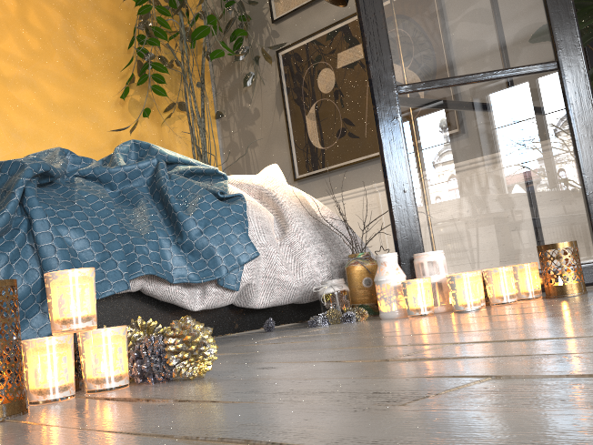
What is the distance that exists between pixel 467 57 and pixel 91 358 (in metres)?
1.56

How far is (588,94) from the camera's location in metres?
2.36

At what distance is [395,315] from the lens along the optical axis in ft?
7.35

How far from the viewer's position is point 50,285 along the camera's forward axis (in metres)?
1.28

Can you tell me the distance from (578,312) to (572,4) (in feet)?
3.86

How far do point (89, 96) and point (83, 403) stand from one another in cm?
381

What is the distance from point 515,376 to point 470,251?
153 centimetres

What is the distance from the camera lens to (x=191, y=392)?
44.4 inches

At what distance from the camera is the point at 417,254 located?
2240 millimetres

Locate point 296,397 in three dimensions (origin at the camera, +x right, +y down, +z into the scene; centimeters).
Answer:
(0, 20, 95)

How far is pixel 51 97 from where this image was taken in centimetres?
459

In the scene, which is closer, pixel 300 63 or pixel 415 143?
pixel 415 143

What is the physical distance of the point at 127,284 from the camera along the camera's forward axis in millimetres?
2127

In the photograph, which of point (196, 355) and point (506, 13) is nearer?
point (196, 355)

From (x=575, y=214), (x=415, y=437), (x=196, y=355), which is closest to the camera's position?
(x=415, y=437)

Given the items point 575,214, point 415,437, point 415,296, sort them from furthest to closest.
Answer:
1. point 575,214
2. point 415,296
3. point 415,437

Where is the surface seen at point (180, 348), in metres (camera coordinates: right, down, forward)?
(-0.18, 0.19, 1.27)

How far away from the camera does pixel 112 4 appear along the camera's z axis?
495 cm

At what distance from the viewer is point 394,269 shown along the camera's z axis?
2261 millimetres

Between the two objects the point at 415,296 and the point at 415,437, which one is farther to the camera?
the point at 415,296

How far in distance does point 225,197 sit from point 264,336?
0.48 metres

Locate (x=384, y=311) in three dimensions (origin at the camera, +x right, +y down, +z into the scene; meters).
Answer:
(0.24, 0.24, 2.26)

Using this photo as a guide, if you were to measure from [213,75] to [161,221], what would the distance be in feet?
10.4
